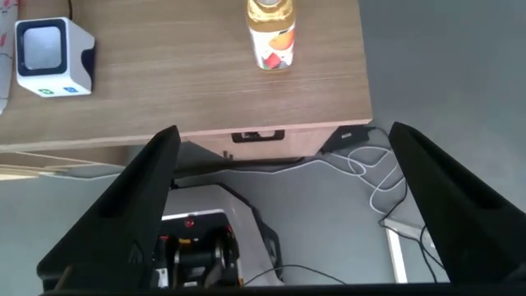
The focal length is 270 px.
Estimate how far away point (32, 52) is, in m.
0.414
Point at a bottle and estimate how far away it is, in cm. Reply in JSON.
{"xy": [271, 17], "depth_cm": 32.3}
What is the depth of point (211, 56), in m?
0.456
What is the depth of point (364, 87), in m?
0.432
